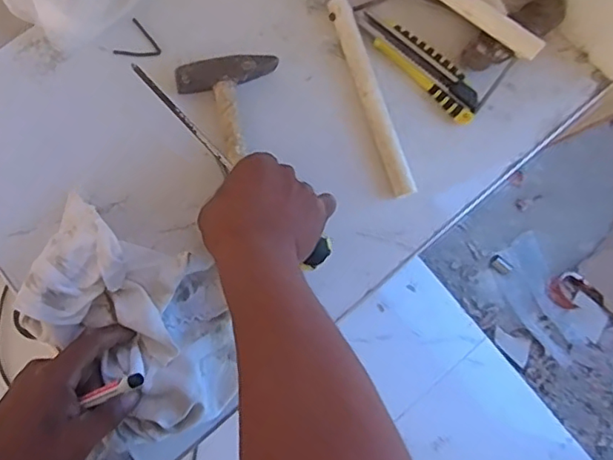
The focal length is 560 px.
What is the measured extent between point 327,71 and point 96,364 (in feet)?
1.155

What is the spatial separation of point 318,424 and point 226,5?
16.79 inches

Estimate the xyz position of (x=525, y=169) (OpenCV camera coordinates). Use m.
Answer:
(0.575, -0.172, 1.701)

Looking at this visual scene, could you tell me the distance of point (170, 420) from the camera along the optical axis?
1.460ft

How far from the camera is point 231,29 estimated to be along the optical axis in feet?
1.828

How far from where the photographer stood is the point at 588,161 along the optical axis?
1.731 m

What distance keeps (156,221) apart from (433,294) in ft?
3.357

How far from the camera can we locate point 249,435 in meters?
0.328

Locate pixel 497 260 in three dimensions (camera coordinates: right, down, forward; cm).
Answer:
(47.1, 7.2, 160.1)

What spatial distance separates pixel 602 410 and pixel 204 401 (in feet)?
4.571

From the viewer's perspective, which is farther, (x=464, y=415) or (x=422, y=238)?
(x=464, y=415)

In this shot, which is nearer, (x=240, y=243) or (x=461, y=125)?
(x=240, y=243)

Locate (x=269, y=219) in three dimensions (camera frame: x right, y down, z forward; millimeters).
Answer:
(-29, -8, 413)

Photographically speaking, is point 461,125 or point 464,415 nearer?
point 461,125

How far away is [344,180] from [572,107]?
249 millimetres

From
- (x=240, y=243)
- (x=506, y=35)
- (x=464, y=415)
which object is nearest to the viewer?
(x=240, y=243)

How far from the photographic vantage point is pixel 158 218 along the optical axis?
0.509 m

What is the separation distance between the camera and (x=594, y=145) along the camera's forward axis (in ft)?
5.724

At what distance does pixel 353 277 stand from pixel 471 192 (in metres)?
0.144

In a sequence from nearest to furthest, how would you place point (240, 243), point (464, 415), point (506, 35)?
point (240, 243) < point (506, 35) < point (464, 415)

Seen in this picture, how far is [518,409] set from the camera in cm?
144.1

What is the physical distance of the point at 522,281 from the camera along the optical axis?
5.248 feet

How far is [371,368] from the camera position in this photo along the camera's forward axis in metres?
1.393
